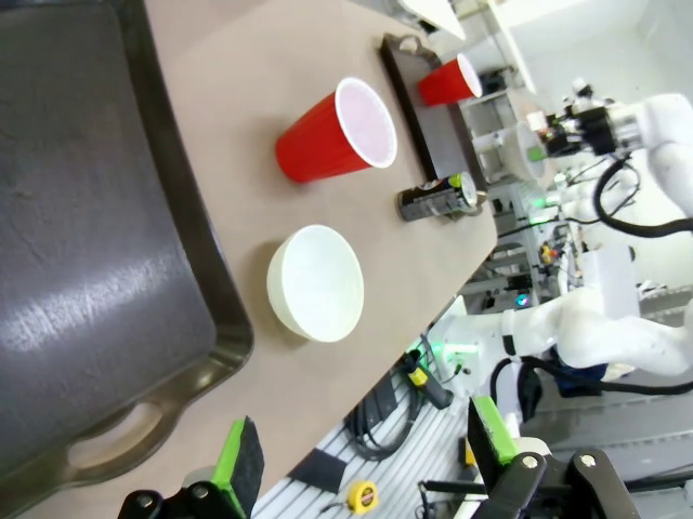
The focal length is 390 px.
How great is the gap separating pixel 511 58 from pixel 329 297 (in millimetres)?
3590

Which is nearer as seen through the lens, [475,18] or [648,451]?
[648,451]

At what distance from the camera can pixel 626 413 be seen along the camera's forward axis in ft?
9.214

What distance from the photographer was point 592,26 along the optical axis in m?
2.876

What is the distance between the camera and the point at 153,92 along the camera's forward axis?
0.938 feet

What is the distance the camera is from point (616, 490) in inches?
2.60

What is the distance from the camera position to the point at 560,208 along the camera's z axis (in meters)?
2.347

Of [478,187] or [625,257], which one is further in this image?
[625,257]

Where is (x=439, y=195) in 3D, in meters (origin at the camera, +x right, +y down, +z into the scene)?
(0.132, -0.100, 0.543)

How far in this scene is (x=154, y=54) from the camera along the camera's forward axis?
279 millimetres

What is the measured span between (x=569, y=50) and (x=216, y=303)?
14.614 feet

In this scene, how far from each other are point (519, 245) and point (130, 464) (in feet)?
8.030

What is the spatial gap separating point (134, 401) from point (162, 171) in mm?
186

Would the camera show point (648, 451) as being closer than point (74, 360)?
No

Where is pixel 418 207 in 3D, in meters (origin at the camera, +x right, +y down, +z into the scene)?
(0.108, -0.087, 0.576)

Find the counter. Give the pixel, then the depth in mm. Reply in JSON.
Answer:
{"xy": [250, 65], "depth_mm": 402}

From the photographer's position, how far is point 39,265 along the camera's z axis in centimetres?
21.0

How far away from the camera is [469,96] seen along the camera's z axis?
71.7 cm
